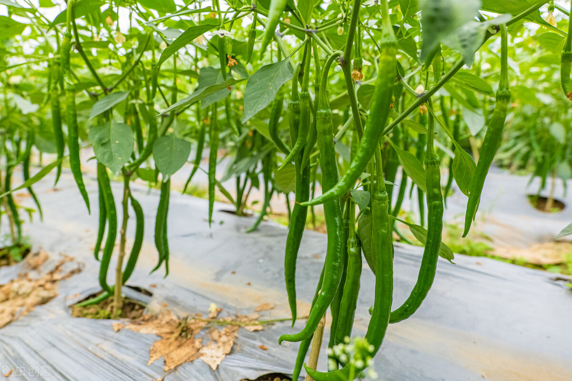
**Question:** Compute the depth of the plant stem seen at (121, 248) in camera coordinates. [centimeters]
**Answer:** 65.0 centimeters

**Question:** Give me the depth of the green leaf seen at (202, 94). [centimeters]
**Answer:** 33.8 centimeters

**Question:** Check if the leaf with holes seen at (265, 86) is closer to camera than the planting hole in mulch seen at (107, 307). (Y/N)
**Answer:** Y

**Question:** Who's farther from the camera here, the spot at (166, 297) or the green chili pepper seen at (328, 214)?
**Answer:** the spot at (166, 297)

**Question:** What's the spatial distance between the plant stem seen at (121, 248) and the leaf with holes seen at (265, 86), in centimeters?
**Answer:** 45.2 centimeters

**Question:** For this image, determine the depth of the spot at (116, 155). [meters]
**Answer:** 0.442 meters

